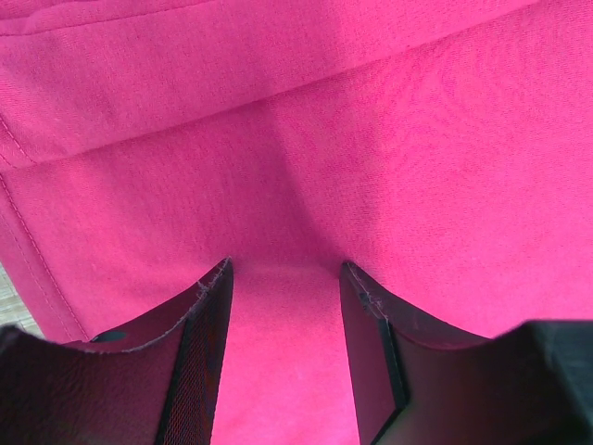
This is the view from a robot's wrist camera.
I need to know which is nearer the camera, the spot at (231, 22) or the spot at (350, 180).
The spot at (231, 22).
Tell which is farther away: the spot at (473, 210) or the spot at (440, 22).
The spot at (473, 210).
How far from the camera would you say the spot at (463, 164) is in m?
Approximately 0.134 m.
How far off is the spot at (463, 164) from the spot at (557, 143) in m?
Approximately 0.034 m.
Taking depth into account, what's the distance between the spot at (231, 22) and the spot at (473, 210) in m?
Approximately 0.109 m.
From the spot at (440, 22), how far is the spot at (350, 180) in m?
Approximately 0.058 m.
